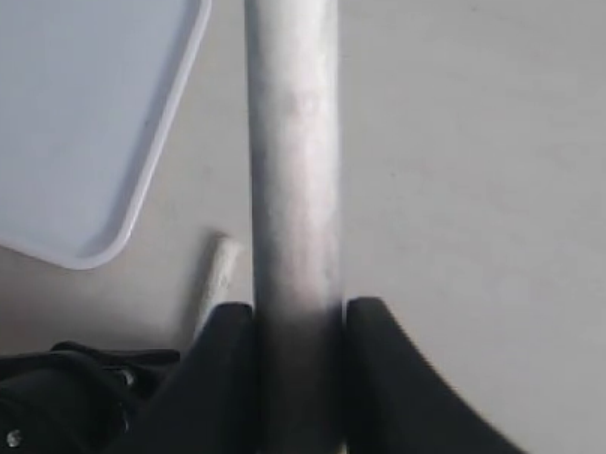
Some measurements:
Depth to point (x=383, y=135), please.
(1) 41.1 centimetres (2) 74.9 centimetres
(1)
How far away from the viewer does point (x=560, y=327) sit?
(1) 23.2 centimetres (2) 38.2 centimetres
(2)
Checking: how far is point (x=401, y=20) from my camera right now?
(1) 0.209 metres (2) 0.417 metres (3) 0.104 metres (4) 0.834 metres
(2)
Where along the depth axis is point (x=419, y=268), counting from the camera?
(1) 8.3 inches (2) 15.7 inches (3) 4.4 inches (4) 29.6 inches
(2)
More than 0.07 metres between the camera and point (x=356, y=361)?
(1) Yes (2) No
(1)
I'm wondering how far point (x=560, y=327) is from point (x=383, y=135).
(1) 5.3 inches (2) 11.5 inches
(1)
